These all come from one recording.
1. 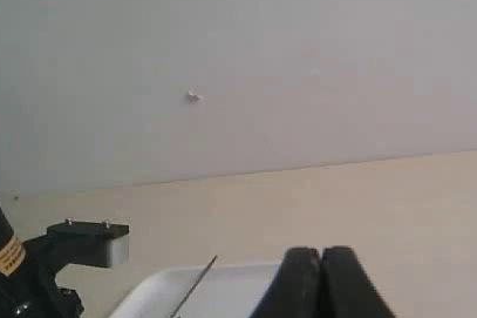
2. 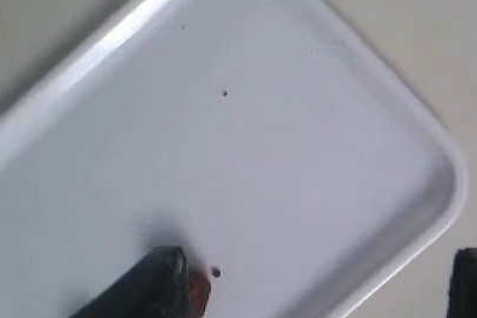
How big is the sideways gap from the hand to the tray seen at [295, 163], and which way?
left 9 mm
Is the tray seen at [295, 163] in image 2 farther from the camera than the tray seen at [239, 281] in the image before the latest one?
no
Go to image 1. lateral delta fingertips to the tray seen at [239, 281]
left 68 mm
